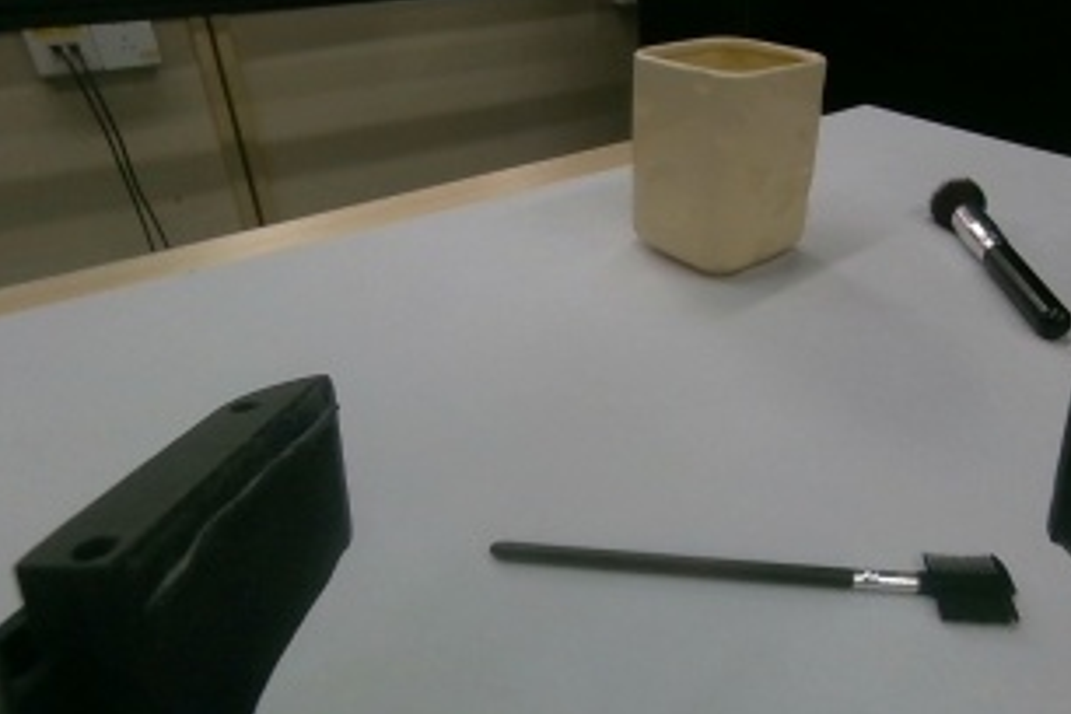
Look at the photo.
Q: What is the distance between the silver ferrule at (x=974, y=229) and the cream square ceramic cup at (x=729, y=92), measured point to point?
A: 18.0 cm
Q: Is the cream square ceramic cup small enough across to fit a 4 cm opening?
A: nope
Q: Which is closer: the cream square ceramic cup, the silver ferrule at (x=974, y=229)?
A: It's the cream square ceramic cup.
